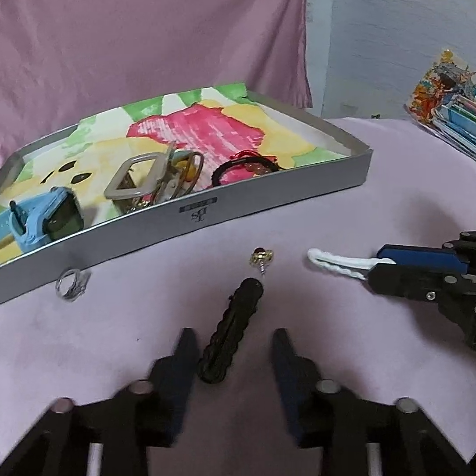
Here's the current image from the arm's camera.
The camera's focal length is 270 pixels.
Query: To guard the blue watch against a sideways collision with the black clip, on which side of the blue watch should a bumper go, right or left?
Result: Right.
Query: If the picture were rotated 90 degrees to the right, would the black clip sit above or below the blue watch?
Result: Below.
